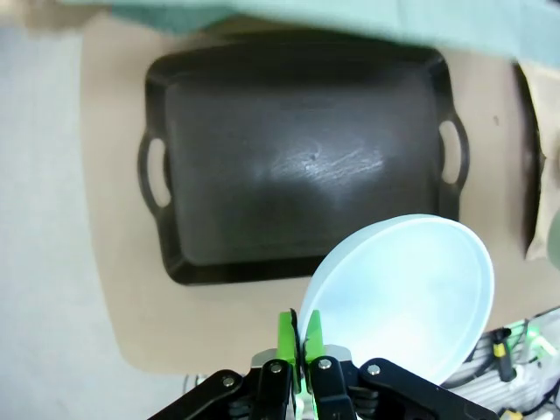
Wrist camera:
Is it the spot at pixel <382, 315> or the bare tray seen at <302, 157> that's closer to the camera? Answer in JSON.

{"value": "spot at pixel <382, 315>"}

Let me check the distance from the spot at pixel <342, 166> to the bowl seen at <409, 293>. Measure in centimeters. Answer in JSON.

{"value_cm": 26.2}

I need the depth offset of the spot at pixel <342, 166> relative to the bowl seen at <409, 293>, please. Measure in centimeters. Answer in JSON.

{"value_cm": 23.9}

